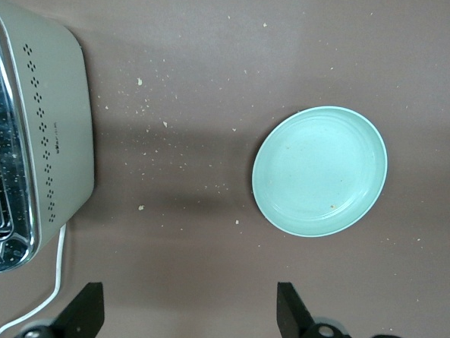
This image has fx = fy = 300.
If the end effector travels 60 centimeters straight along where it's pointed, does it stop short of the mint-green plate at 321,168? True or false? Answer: false
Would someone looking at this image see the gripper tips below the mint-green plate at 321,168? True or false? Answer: true
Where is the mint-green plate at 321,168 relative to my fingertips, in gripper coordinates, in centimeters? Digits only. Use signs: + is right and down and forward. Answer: (+17.8, -5.1, +28.3)
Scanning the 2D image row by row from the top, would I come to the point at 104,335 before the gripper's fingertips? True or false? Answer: false
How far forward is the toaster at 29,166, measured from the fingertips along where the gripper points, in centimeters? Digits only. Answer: 9.2
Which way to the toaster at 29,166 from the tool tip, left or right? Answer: left
